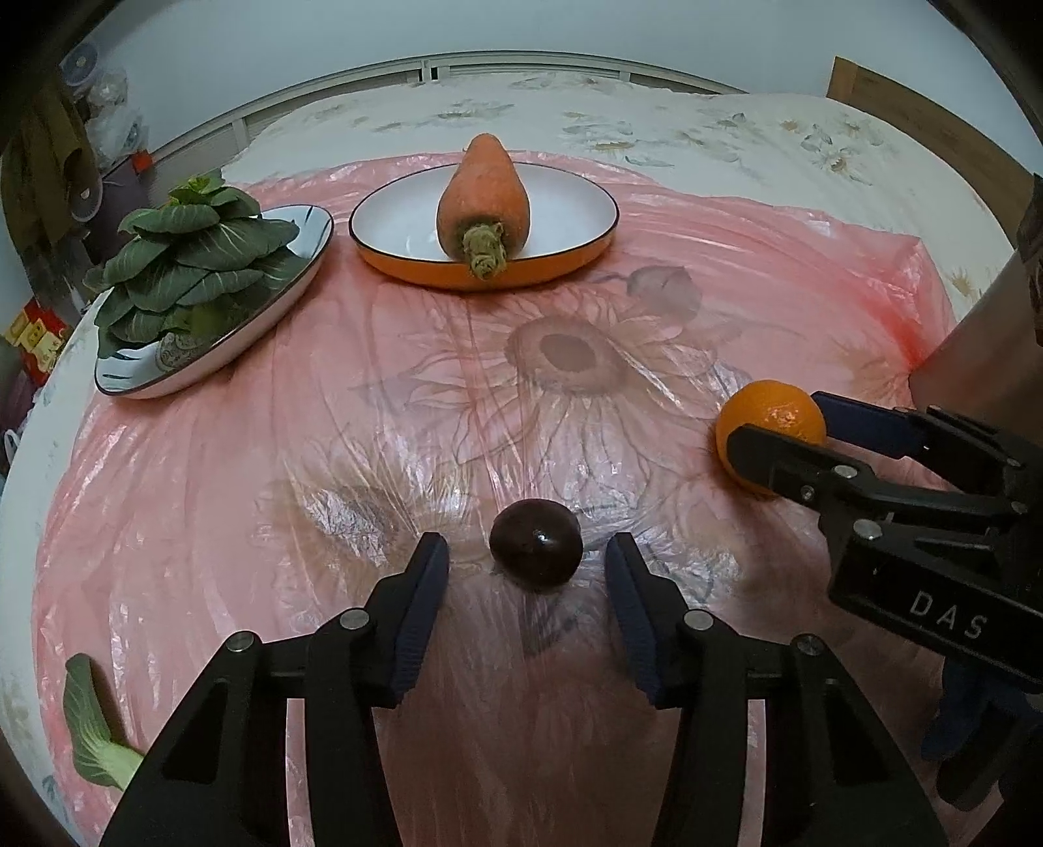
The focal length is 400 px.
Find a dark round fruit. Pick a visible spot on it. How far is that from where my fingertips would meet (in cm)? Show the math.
Where the fingertips would meet: at (522, 544), depth ≈ 13.1 cm
Dark round fruit: at (534, 539), depth ≈ 10.6 cm
Forward = object depth − fingertip depth = 10.6 − 13.1 = -2.5 cm
Right of the fingertips ≈ 0.3 cm
Down from the fingertips ≈ -0.8 cm
Total distance = √(forward² + right² + down²) = √((-2.5)² + 0.3² + (-0.8)²) = 2.6 cm
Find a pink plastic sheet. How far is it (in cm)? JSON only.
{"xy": [255, 498], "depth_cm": 11.6}
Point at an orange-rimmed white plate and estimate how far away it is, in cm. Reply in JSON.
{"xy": [573, 213], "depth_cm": 22.9}
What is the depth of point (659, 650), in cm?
6.6
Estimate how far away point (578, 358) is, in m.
0.16
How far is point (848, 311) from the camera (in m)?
0.20
